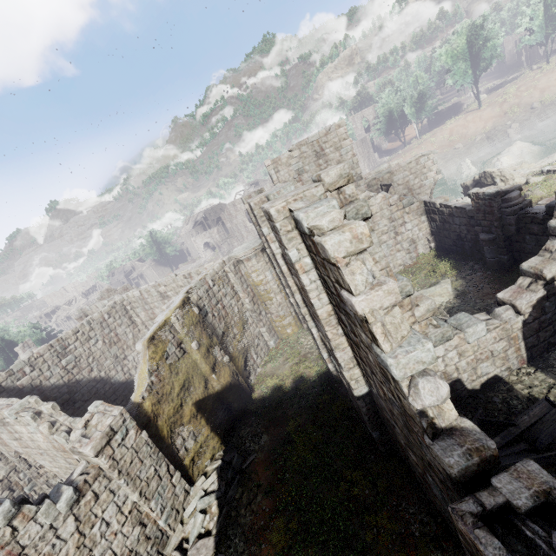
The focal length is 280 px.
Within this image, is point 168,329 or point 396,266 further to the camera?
point 396,266

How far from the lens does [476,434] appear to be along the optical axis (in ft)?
13.8

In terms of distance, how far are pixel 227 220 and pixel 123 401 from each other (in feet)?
155

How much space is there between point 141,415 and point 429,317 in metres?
9.65

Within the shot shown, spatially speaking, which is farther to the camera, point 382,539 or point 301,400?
point 301,400

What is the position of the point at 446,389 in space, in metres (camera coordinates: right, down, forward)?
(2.52, 1.67, 4.16)

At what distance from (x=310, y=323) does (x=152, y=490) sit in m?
7.77

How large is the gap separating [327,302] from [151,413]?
758 cm

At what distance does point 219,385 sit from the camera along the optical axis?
1259cm

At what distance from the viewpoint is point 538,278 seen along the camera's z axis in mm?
8305

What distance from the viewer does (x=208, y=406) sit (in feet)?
39.4

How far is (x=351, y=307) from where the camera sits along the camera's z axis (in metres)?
4.82

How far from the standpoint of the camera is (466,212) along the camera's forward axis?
45.7 feet

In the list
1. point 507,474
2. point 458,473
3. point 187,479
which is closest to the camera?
point 507,474

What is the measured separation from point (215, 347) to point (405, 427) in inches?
361

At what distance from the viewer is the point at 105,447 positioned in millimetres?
8000

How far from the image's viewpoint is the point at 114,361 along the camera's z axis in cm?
1859

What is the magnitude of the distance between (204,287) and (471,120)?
2103 inches

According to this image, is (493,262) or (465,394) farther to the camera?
(493,262)

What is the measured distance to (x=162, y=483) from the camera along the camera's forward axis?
9.28 m

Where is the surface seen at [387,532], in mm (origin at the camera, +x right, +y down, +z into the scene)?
(2695, 6281, 6871)

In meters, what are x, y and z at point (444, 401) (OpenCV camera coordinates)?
(2.57, 1.91, 4.29)

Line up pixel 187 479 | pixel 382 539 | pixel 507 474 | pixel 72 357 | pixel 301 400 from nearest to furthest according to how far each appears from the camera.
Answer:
pixel 507 474, pixel 382 539, pixel 187 479, pixel 301 400, pixel 72 357
